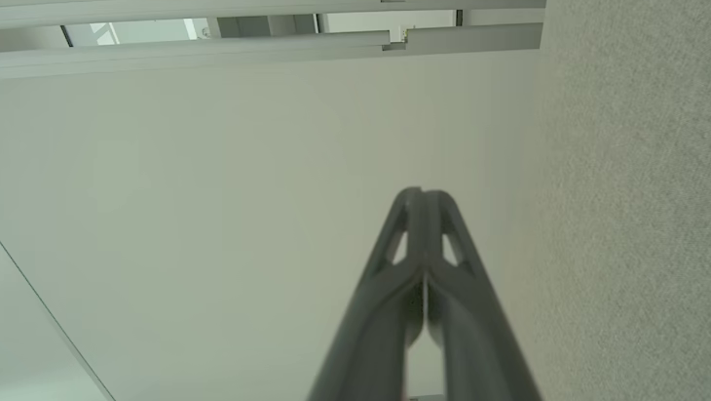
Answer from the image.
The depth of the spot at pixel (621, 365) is 25.6cm.
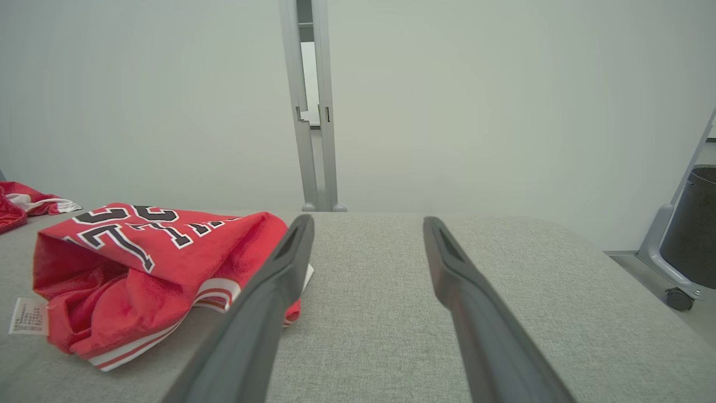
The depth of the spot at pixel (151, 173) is 77.6cm.
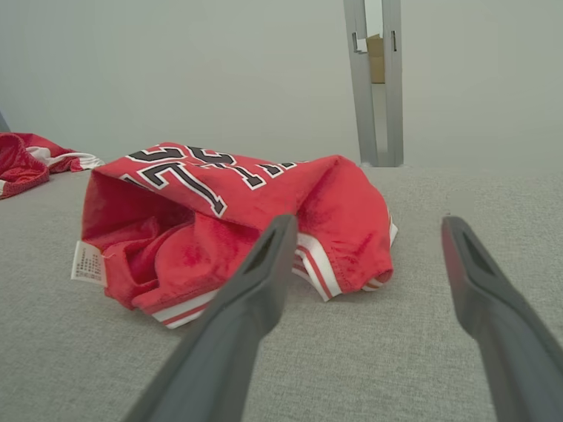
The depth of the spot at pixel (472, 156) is 67.6cm.
